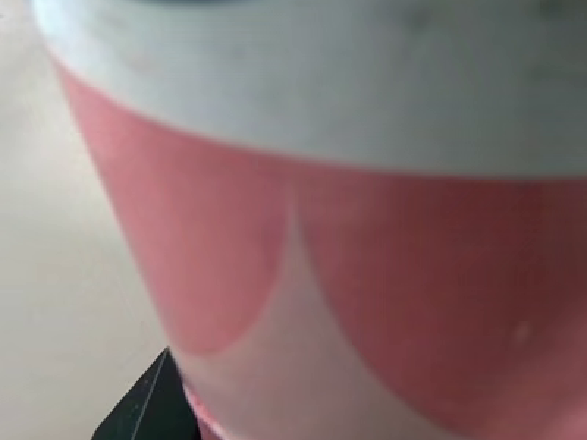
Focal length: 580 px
Along the camera's viewing axis, the spot at (533, 34) is 1.4 in out.
The spot at (546, 326) has a depth from the camera of 1.8 in.
The distance between the lens and the spot at (345, 311) is 1.9 in.
